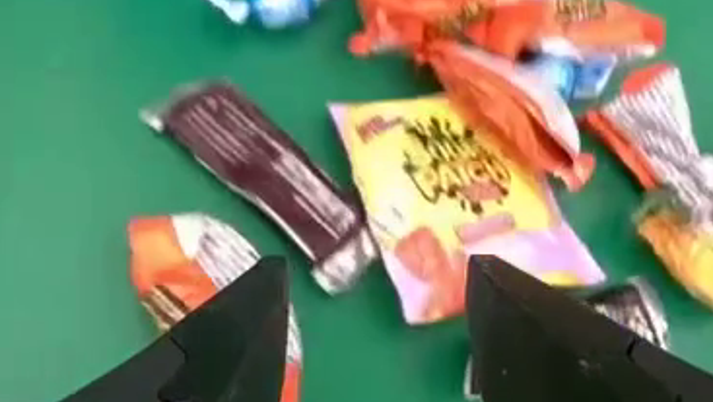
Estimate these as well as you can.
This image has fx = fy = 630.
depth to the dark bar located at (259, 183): 19.5 centimetres.
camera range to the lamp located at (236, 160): Not in the image.
